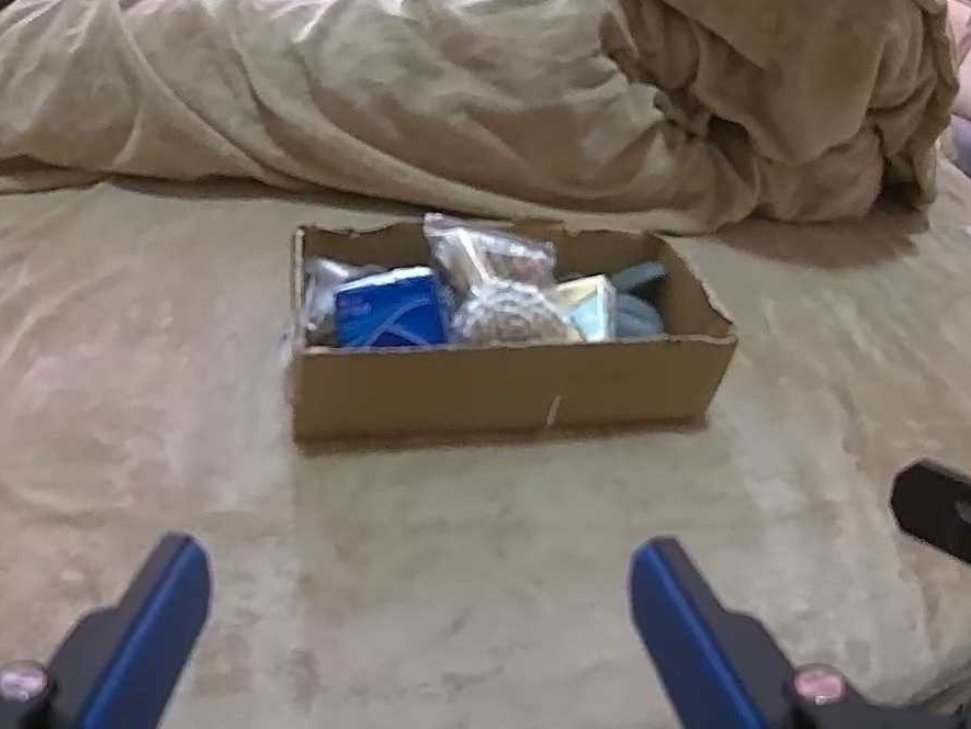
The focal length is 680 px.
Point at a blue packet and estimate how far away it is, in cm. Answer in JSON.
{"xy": [397, 307], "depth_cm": 35.4}
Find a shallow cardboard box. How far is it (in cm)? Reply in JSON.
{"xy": [447, 392], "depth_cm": 35.1}
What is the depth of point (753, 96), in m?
0.547
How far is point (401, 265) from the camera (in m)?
0.434
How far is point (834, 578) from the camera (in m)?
0.329
